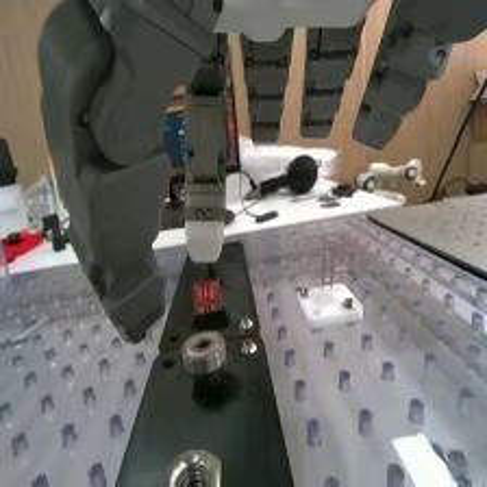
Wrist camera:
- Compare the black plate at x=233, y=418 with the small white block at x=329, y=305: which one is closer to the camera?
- the black plate
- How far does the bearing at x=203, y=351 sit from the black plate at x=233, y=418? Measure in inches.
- approx. 1.2 inches
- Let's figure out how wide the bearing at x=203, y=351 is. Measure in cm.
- approx. 2.2 centimeters
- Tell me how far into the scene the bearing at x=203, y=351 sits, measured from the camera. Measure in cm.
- approx. 15.2 centimeters
